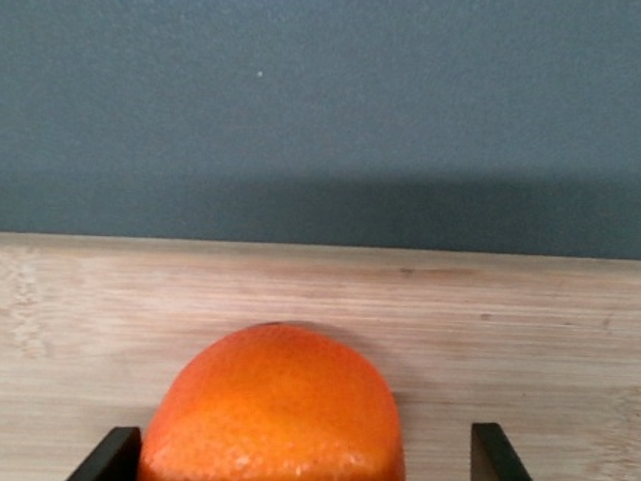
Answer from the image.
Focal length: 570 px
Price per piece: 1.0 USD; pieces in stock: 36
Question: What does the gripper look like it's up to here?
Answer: It seems to be reaching for or picking up an orange fruit.

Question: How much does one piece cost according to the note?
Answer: One piece costs 1.0 USD.

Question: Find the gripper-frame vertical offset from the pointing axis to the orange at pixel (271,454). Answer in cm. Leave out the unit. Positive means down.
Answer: -2.1

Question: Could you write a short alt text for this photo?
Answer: A bright orange fruit sits between dark gripper fingertips on a pale wooden surface, with a plain dark grey area above.

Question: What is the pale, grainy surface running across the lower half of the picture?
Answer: A light wooden board or surface

